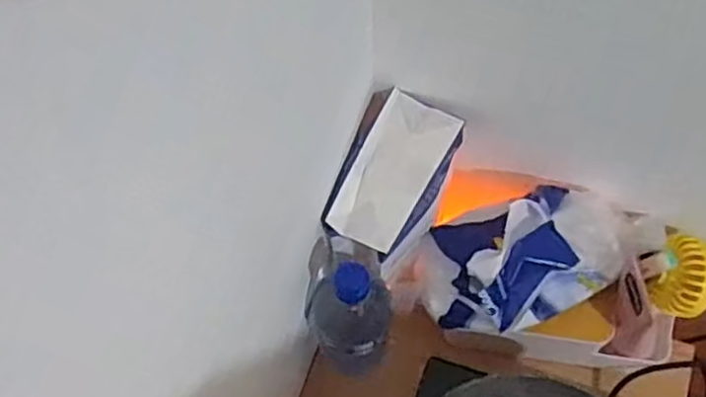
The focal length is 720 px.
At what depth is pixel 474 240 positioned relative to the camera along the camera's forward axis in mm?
711

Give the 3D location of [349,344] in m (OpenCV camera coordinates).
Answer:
(-0.003, 0.138, 0.687)

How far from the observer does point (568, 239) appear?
2.236 ft

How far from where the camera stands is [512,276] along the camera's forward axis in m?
0.667

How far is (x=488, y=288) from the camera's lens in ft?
2.142

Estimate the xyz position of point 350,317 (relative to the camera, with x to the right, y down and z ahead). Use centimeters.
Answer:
(-0.2, 11.2, 68.2)

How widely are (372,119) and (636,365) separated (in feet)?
1.236

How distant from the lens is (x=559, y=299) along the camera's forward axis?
26.88 inches

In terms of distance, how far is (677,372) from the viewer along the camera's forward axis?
772mm

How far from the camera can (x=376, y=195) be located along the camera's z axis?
0.648 m

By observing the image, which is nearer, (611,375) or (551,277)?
(551,277)

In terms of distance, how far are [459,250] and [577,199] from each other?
0.412ft

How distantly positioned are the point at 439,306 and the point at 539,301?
99 millimetres

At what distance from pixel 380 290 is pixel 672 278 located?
284 mm

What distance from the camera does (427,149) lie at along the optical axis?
650 millimetres

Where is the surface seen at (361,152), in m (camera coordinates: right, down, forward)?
(0.008, -0.042, 0.662)

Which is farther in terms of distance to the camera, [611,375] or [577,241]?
[611,375]

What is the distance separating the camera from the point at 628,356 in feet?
2.432

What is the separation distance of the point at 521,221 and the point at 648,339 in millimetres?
202

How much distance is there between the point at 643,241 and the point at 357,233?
292 mm
